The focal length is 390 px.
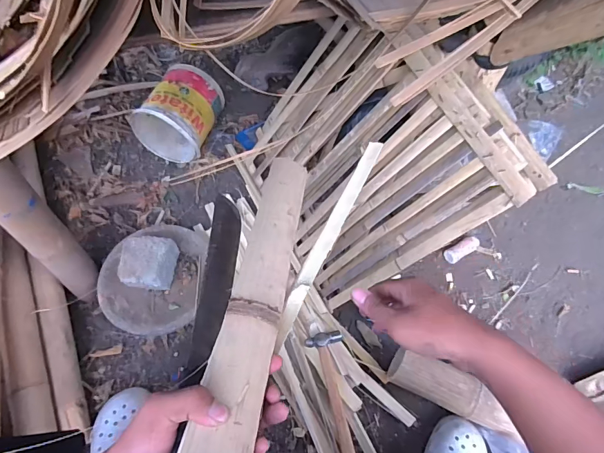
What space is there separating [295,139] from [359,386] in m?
0.557

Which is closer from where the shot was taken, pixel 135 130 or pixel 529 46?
pixel 529 46

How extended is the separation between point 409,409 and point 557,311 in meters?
0.424

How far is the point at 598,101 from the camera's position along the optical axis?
46.23 inches

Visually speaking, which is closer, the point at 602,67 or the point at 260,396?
the point at 260,396

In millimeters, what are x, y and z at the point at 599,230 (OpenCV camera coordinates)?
(764, 12, 994)

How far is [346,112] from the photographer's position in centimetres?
81.6

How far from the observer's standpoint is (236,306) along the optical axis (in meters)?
0.368

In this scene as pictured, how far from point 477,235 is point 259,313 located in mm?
807

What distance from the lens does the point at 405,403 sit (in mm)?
800

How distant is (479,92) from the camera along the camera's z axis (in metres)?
0.640

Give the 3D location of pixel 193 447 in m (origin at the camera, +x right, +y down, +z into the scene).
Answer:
(-0.079, 0.162, 0.283)

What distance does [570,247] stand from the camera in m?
0.980

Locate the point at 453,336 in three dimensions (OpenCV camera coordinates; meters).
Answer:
(0.134, 0.098, 0.343)

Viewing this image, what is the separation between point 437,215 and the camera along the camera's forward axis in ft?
2.214

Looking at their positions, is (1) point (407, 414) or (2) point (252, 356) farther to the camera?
(1) point (407, 414)

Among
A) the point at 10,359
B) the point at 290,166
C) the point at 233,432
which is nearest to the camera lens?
the point at 233,432

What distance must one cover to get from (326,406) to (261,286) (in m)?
0.488

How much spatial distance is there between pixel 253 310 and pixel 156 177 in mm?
779

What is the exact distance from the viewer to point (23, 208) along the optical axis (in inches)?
24.09

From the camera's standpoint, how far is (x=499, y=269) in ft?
3.122

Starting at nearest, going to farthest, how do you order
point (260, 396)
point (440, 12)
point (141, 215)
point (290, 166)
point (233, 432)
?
1. point (233, 432)
2. point (260, 396)
3. point (440, 12)
4. point (290, 166)
5. point (141, 215)

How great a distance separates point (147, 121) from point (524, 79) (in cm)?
112.2
